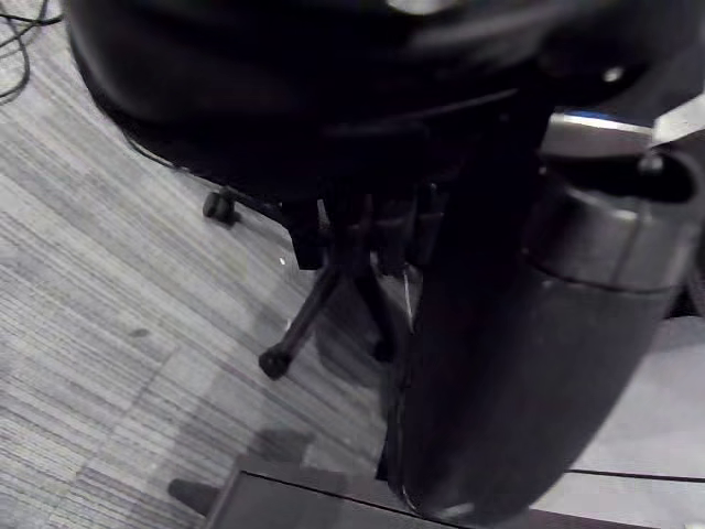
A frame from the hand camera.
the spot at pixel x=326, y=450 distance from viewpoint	65.6 cm.
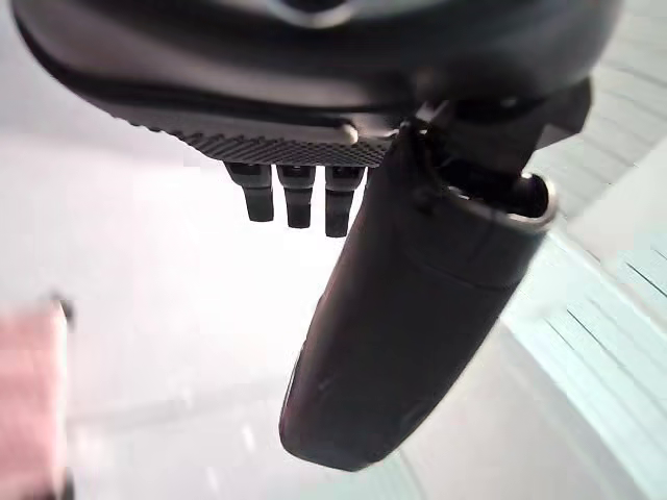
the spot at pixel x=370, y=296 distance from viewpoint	6.6 cm.
